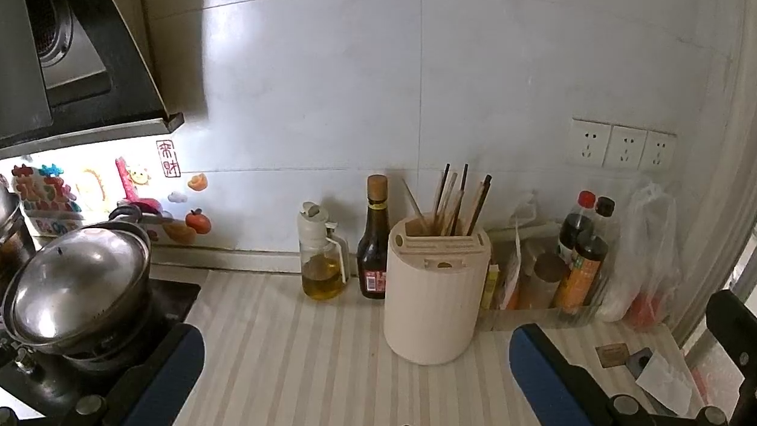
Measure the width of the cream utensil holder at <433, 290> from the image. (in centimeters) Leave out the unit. 14.2
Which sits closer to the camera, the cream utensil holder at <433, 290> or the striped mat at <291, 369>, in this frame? cream utensil holder
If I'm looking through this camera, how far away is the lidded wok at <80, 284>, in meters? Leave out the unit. 0.507
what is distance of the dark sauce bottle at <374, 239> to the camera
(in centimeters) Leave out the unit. 64.7
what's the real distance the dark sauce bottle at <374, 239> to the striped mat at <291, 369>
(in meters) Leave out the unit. 0.264
